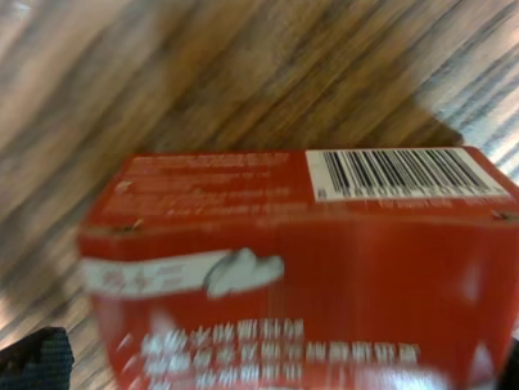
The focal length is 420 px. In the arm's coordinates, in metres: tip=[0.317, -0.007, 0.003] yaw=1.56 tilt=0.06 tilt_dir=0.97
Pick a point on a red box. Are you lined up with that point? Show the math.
Red box: at (308, 277)
Spot straight below the gripper: (260, 314)
Gap right in the picture ~ 0.006 m
Gap up in the picture ~ 0.035 m
Picture right, in the arm's axes = (cos(yaw), sin(yaw)) = (cos(1.56), sin(1.56)) = (0.011, 1.000)
Picture up, in the arm's axes = (-sin(yaw), cos(yaw)) = (-1.000, 0.011)
Move = gap right * picture right + gap up * picture up = 0.006 * (0.011, 1.000) + 0.035 * (-1.000, 0.011) = (-0.035, 0.006) m
Goal = tip + move = (0.317, -0.007) + (-0.035, 0.006) = (0.282, -0.001) m
Length of the move = sqrt((-0.035)**2 + 0.006**2) = 0.036 m
Lined up (within 0.02 m)? 0.036 >= 0.02, so no
